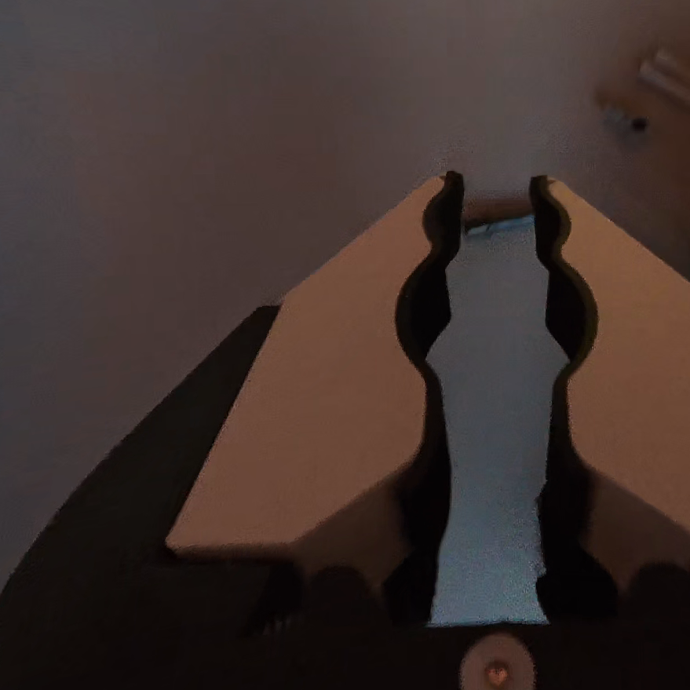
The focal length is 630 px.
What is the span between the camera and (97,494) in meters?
0.081

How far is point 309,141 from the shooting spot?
7.86 inches

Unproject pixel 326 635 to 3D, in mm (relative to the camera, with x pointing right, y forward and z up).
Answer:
(0, 60, -23)

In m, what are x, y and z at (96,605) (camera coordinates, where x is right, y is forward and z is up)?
(-0.021, 0.071, -0.023)

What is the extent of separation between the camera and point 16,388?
0.214 m

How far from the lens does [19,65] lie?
222mm

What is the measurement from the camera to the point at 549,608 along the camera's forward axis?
0.176 meters

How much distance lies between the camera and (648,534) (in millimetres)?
64

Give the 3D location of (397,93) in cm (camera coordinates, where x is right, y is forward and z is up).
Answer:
(1.7, 19.4, 8.1)

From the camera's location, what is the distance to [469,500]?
0.183 meters

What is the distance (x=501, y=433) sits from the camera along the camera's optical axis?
0.597 feet

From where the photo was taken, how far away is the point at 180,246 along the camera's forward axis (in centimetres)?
20.7
